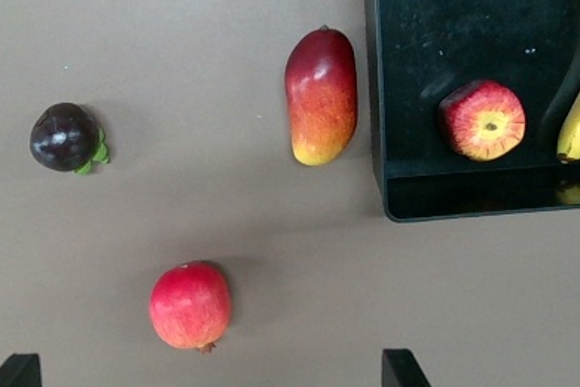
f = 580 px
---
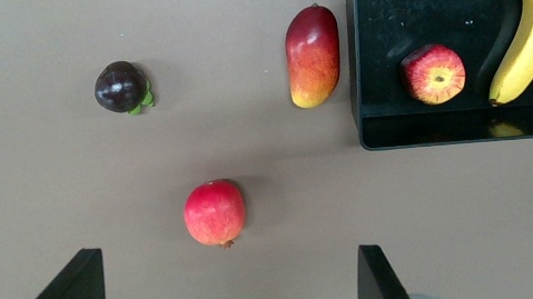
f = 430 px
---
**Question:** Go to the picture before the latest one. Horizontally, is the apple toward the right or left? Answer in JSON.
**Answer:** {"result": "right"}

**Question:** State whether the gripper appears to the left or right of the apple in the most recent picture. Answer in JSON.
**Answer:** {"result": "left"}

